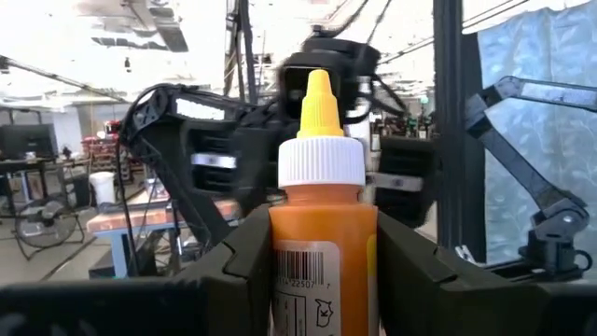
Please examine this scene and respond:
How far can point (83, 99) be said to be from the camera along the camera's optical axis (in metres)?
4.655

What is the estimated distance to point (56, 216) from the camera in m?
3.734

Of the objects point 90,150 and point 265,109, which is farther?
point 90,150

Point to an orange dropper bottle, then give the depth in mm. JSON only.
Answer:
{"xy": [322, 244], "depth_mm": 80}

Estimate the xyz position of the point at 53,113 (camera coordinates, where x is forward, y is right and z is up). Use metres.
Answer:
(4.507, -3.721, 0.860)

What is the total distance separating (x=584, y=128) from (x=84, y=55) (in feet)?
18.920

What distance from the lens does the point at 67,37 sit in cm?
413.3

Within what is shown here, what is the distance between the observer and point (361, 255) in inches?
3.22

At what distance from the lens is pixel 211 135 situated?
9.66 inches

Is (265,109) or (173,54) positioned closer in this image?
(265,109)

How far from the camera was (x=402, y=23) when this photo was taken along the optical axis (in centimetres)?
416.0

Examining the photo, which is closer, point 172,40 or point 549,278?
point 549,278

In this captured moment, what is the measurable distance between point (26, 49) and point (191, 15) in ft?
8.421

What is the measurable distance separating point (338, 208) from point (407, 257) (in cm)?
2.1

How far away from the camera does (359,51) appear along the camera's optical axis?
0.267 metres

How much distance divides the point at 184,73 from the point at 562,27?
15.131 feet

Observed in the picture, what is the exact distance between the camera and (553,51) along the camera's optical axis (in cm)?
139.2

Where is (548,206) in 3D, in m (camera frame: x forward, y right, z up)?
(0.538, 0.446, -0.065)
